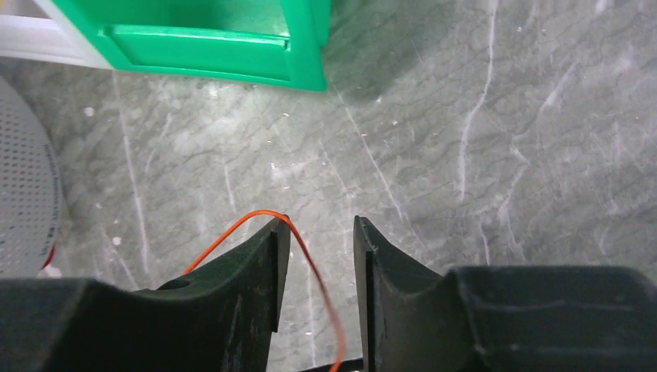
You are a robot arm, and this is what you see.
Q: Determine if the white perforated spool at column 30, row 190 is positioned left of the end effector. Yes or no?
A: yes
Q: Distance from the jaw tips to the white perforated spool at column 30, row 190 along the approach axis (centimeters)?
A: 6.3 cm
